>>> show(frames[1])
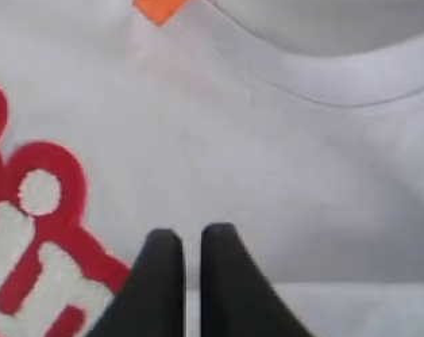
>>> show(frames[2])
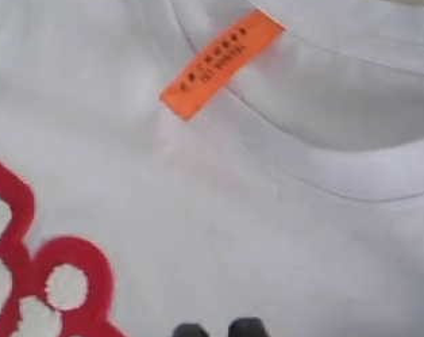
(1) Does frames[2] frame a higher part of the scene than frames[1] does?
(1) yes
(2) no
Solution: (1)
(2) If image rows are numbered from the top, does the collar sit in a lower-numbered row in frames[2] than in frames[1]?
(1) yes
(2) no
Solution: (2)
